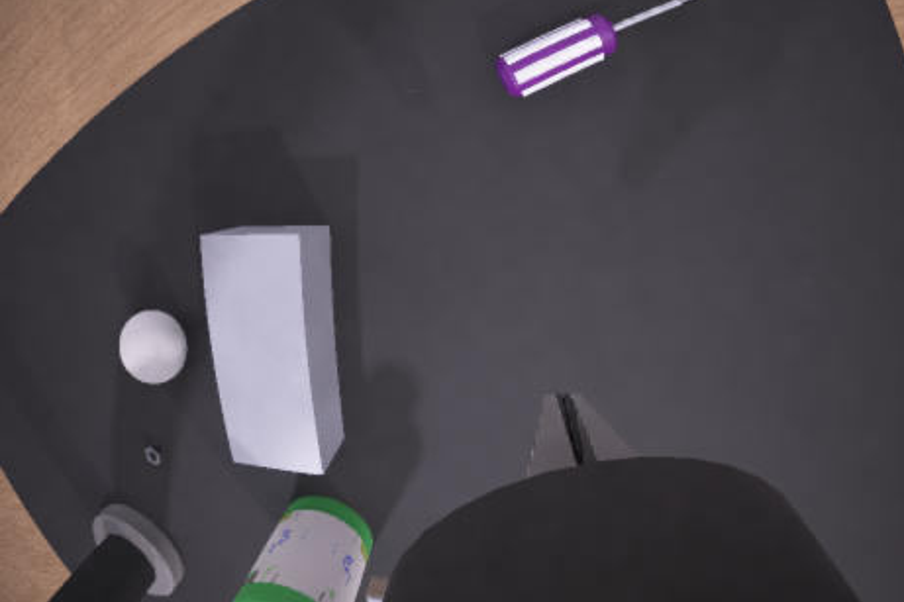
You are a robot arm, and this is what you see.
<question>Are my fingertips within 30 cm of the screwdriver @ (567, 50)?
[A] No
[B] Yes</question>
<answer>[B]</answer>
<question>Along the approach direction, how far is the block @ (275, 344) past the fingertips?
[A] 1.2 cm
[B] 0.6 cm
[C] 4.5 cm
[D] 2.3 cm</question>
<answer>[C]</answer>
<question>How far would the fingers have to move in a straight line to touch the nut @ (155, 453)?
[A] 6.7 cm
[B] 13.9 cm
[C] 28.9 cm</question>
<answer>[C]</answer>
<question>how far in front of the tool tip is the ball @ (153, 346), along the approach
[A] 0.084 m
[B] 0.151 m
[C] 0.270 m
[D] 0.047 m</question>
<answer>[D]</answer>
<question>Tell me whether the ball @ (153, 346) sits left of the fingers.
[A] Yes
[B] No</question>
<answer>[A]</answer>
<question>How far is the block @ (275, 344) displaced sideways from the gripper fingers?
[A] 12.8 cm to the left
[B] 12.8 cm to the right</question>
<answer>[A]</answer>
